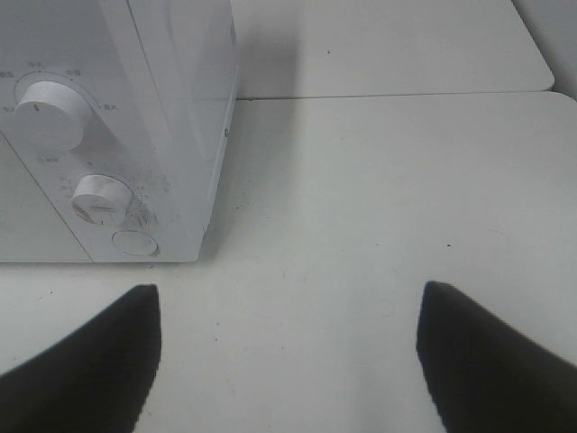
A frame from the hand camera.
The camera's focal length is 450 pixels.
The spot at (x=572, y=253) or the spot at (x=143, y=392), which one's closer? spot at (x=143, y=392)
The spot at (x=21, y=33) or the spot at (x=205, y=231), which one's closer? spot at (x=21, y=33)
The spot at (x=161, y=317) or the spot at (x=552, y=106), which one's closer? spot at (x=161, y=317)
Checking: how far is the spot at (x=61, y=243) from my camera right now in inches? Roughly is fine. 15
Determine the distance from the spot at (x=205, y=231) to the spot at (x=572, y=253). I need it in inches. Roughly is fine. 13
